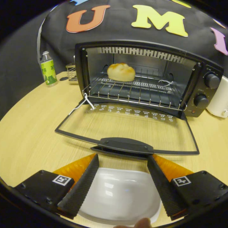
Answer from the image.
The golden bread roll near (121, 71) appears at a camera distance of twenty-three centimetres.
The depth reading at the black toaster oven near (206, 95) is seventeen centimetres.
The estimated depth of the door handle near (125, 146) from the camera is fourteen centimetres.
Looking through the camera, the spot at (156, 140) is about nineteen centimetres away.
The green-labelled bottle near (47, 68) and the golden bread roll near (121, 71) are thirty-four centimetres apart.
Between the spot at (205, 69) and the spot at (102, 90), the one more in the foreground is the spot at (205, 69).
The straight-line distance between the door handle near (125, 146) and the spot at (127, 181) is seven centimetres.
